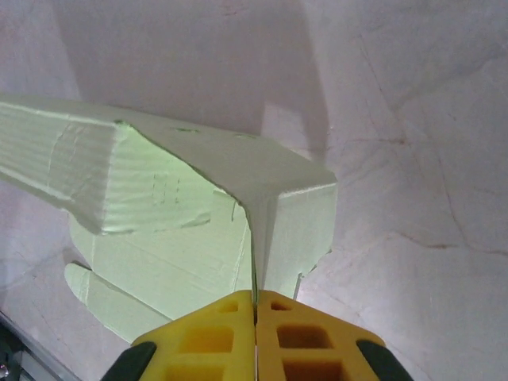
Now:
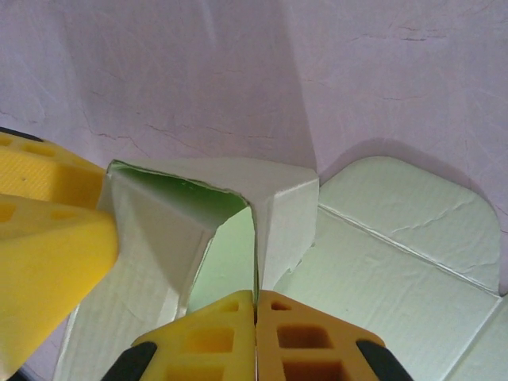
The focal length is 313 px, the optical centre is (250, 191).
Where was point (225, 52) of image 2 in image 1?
[120, 47]
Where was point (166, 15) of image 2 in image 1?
[84, 27]
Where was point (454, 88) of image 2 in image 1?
[258, 44]
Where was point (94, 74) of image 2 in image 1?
[45, 79]
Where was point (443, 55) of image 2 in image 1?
[249, 22]
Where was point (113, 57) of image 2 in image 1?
[55, 64]
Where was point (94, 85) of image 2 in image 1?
[45, 87]
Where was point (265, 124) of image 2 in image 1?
[149, 95]
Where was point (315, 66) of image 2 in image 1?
[174, 46]
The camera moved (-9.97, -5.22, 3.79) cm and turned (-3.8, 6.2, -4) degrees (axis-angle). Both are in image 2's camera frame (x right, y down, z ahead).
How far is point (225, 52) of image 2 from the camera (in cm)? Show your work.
In image 1: (120, 47)
Lens distortion: small
Without the rotation = (120, 47) rotated by (3.8, -6.2, 4) degrees = (85, 2)
Disparity in x = 85 - 225 = -140 px
Pixels from centre = 85 - 250 = -165 px
Depth = (focal length * move right - pixels from centre * move ahead) / disparity = (313 * (-9.97) - (-165) * 3.79) / (-140) = (-3120.61 - (-625.35)) / (-140) = -2495.26 / (-140) = 17.8 cm
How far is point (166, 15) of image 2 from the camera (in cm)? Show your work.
In image 1: (84, 27)
Lens distortion: small
Without the rotation = (84, 27) rotated by (3.8, -6.2, 4) degrees = (44, -27)
Disparity in x = 44 - 166 = -122 px
Pixels from centre = 44 - 250 = -206 px
Depth = (focal length * move right - pixels from centre * move ahead) / disparity = (313 * (-9.97) - (-206) * 3.79) / (-122) = (-3120.61 - (-780.74)) / (-122) = -2339.87 / (-122) = 19.2 cm
